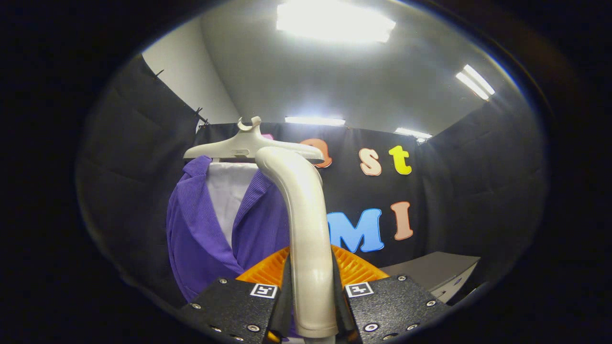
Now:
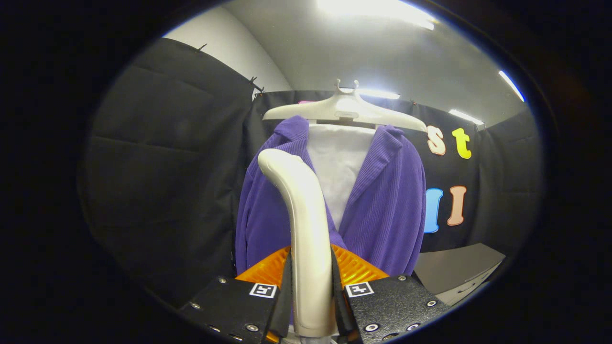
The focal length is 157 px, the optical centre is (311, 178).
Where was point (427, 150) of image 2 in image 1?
[360, 173]
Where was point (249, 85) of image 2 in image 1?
[195, 116]
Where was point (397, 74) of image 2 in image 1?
[341, 100]
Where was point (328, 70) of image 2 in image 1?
[275, 100]
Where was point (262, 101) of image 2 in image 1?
[204, 134]
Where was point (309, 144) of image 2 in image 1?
[209, 179]
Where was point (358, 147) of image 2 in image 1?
[245, 181]
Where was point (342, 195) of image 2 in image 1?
[232, 222]
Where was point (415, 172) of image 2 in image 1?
hidden
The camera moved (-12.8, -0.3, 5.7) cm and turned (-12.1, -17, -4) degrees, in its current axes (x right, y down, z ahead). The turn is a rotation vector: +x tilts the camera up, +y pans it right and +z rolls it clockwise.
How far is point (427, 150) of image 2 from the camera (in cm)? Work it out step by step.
In image 1: (360, 173)
Lens distortion: too large to triangulate
Depth by eye ~ 77.1 cm
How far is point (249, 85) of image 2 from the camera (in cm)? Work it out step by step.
In image 1: (195, 116)
Lens distortion: too large to triangulate
Depth by eye ~ 92.5 cm
